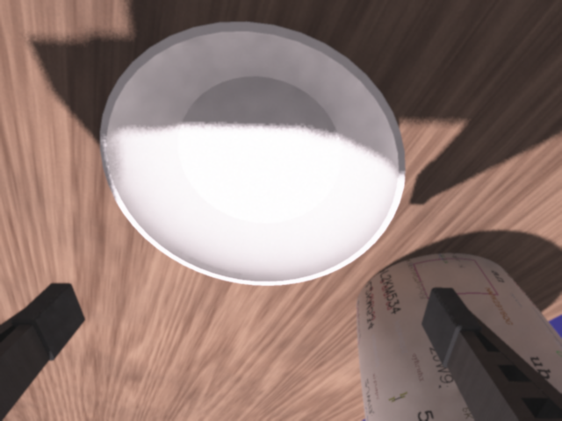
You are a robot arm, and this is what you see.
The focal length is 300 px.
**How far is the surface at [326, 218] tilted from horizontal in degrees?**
43

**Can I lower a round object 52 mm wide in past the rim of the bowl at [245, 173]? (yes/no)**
Yes

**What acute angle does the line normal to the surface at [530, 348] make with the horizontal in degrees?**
1

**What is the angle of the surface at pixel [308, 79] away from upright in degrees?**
47

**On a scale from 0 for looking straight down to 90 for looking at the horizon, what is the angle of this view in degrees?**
39

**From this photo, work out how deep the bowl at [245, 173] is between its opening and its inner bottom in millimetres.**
20

